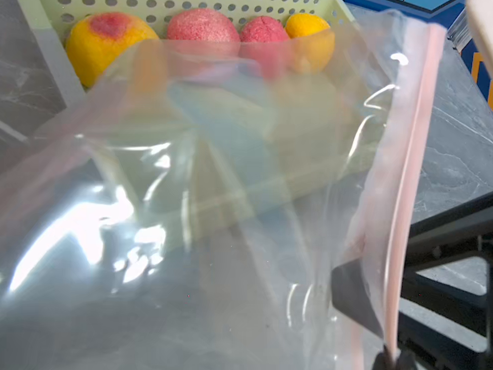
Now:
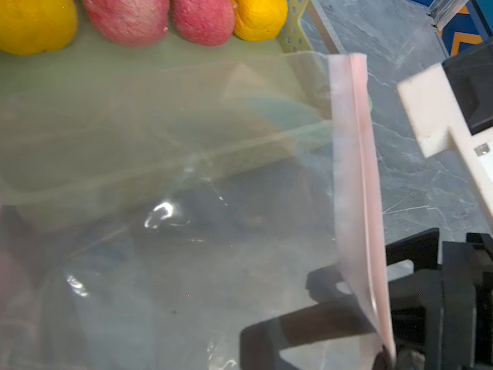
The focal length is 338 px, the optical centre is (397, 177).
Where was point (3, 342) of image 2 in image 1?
[128, 359]
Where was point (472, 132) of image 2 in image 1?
moved
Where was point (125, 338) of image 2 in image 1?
[226, 353]
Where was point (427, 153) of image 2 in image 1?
moved
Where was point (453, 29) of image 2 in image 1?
[472, 49]
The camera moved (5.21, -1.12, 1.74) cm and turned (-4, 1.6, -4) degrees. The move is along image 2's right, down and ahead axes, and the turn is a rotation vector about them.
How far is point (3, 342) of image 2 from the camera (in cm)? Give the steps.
Same point in image 1: (128, 359)
Lens distortion: small, but non-square pixels can throw off triangulation
Depth by eye ≈ 21.0 cm
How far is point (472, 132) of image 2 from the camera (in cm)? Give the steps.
Same point in image 1: it moved, so can't triangulate
Depth by eye ≈ 13.0 cm
